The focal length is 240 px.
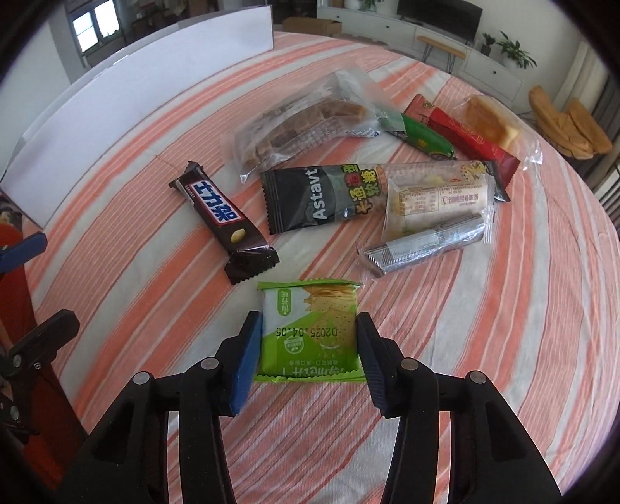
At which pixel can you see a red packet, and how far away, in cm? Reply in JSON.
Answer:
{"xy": [460, 131], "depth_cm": 16.8}

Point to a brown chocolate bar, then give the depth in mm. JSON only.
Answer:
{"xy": [223, 216], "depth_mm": 131}

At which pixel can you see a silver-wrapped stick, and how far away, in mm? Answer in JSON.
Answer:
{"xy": [422, 244], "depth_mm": 117}

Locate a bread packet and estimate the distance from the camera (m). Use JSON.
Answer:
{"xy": [488, 120], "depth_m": 0.179}

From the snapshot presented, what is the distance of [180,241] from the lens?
0.433ft

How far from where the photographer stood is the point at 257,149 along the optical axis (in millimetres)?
147

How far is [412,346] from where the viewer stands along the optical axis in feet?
0.349

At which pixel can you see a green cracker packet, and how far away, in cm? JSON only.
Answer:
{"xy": [310, 330], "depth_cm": 10.3}

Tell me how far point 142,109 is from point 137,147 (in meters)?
0.085

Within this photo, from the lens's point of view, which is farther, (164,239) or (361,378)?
(164,239)

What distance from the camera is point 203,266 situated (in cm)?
12.5

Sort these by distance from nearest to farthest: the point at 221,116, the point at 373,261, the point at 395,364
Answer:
1. the point at 395,364
2. the point at 373,261
3. the point at 221,116

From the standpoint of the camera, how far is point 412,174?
13.7 cm

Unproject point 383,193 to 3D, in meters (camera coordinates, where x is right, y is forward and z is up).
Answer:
(0.048, 0.138, 0.038)

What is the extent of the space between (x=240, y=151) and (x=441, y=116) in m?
0.189

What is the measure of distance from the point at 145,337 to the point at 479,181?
23.1cm

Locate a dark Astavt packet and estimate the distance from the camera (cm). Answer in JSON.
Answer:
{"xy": [310, 197], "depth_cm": 13.4}

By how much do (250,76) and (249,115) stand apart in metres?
0.111

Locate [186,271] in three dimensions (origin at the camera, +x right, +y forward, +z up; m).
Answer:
(-0.068, 0.124, -0.009)

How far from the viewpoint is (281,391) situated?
9.8 centimetres

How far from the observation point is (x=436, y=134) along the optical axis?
0.165 m

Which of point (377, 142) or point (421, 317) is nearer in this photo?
point (421, 317)

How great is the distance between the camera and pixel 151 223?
0.138 metres
